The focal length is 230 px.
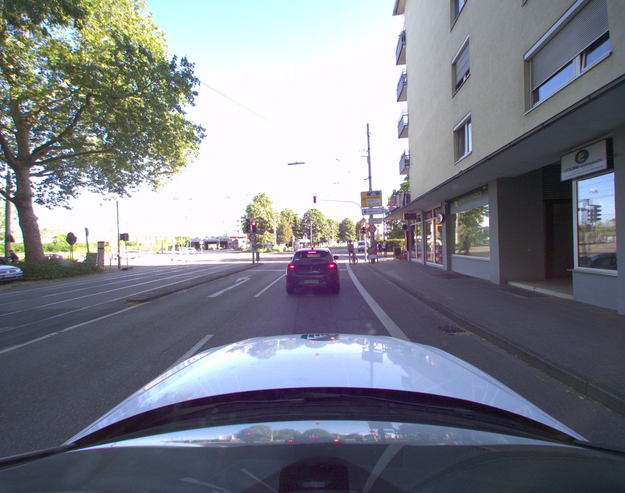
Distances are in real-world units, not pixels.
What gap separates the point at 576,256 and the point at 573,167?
180 centimetres

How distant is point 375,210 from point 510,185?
10.6m

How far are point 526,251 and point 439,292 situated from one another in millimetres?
3139

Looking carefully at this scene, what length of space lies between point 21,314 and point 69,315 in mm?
1432

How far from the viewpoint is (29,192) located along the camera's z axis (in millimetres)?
14556

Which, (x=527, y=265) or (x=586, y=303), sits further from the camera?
(x=527, y=265)

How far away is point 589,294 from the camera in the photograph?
4.62 m

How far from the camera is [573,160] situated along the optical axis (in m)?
4.71

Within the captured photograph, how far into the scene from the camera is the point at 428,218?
509 inches

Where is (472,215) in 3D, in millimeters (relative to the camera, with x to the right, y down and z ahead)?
(6482, -1214, 9714)

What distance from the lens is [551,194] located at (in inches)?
279

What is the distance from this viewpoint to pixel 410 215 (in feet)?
45.2

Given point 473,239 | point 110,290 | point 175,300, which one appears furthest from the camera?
point 473,239

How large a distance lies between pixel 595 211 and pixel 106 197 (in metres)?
28.7

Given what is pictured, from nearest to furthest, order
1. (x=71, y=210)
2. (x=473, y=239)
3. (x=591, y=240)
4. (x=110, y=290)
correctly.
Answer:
1. (x=591, y=240)
2. (x=110, y=290)
3. (x=473, y=239)
4. (x=71, y=210)

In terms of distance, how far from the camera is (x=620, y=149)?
3.92 meters

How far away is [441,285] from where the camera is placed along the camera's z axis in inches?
291

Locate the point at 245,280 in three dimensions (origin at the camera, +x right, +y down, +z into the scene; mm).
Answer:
(-3161, 1546, 10395)

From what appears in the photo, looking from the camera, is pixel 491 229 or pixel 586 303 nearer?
pixel 586 303

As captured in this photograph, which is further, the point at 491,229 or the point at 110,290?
the point at 110,290

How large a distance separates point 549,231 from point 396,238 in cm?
3619

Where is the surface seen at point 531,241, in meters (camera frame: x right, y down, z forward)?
(6.39, -0.11, 6.95)

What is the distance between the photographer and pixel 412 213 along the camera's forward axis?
13.8 metres
